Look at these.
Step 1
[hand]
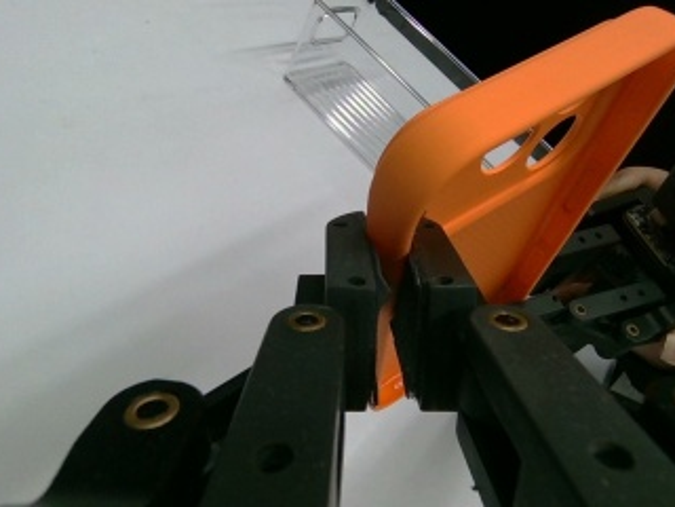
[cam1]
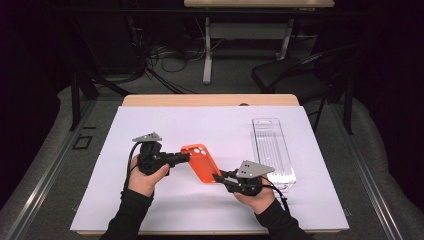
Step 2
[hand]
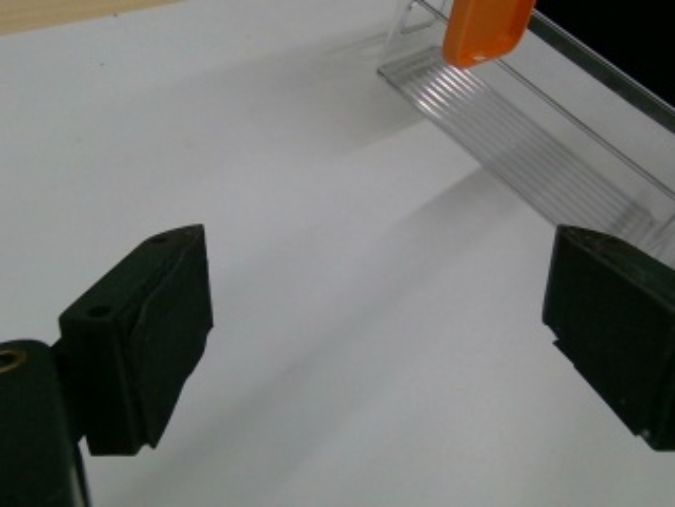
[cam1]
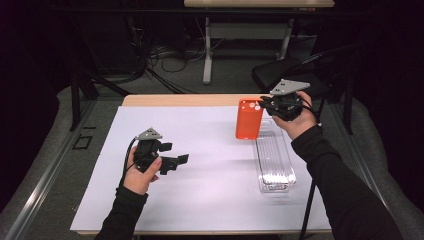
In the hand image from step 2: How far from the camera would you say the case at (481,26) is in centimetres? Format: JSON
{"estimate_cm": 24.8}
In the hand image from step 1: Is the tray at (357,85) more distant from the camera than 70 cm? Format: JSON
{"estimate": false}
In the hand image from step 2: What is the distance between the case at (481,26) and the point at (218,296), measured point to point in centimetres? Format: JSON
{"estimate_cm": 20.5}
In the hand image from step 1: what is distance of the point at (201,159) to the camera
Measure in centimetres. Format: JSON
{"estimate_cm": 29.6}
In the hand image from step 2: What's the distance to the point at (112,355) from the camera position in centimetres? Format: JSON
{"estimate_cm": 6.6}
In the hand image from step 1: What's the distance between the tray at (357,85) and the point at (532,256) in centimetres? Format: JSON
{"estimate_cm": 30.4}
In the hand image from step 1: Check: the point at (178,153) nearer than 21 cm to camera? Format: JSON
{"estimate": false}
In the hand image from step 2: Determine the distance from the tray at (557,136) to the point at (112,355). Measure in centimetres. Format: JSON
{"estimate_cm": 42.5}
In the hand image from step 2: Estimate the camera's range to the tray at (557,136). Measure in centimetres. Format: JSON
{"estimate_cm": 40.3}
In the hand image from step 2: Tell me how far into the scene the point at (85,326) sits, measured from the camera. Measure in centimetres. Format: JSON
{"estimate_cm": 6.5}
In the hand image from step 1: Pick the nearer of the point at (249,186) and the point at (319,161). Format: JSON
{"estimate": "point at (249,186)"}
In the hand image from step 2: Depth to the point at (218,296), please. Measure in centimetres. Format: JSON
{"estimate_cm": 24.3}
